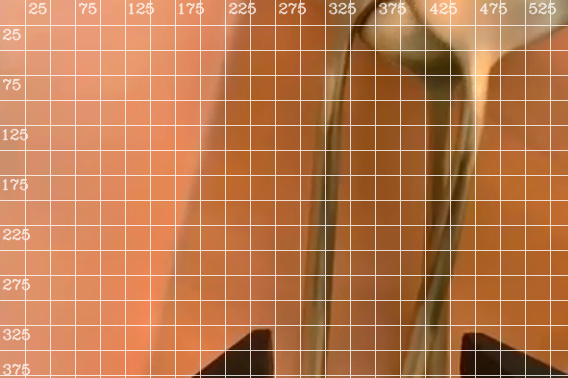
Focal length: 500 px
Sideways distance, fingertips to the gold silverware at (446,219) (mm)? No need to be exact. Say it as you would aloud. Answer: seventeen millimetres to the right
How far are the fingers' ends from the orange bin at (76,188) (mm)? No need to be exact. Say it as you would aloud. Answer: ninety millimetres
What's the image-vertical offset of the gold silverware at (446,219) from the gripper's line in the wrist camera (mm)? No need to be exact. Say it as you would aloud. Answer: twenty-three millimetres up
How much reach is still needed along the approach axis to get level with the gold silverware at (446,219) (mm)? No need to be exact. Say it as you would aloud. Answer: twenty-one millimetres
